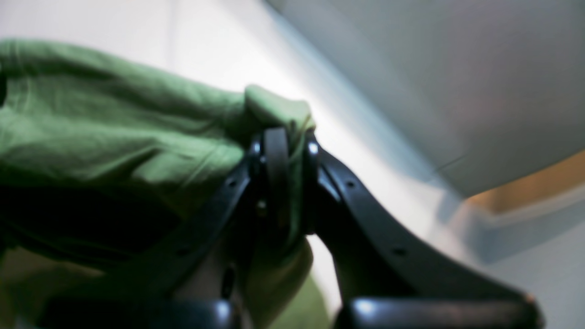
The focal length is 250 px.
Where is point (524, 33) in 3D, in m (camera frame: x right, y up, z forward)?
(0.350, 0.199, 0.372)

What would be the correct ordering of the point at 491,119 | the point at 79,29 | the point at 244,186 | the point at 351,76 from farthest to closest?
the point at 351,76 > the point at 491,119 > the point at 79,29 > the point at 244,186

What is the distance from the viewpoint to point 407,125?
580 mm

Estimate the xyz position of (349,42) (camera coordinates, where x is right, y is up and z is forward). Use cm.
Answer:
(12.2, 26.4, 54.0)

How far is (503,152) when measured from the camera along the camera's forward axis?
493 mm

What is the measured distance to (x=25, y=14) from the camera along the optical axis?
35.5 cm

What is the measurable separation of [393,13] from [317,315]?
1.706ft

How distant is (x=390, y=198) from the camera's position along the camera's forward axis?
1.647ft

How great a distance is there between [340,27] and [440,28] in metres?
0.192

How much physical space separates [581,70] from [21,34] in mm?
807

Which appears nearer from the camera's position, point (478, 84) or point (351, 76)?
point (478, 84)

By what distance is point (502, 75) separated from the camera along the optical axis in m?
0.419

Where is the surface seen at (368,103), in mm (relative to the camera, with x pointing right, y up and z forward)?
(182, 149, 604)

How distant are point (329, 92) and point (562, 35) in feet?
1.228

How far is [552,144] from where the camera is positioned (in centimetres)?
43.8

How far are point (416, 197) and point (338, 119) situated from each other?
23.6 centimetres

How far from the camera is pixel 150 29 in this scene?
43.7cm

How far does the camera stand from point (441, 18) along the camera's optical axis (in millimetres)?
419

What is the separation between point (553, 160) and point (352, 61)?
0.427 metres

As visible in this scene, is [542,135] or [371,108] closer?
[542,135]

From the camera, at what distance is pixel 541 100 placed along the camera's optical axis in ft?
1.344

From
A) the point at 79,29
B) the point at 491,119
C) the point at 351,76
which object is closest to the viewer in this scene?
the point at 79,29

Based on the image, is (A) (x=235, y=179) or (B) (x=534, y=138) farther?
(B) (x=534, y=138)
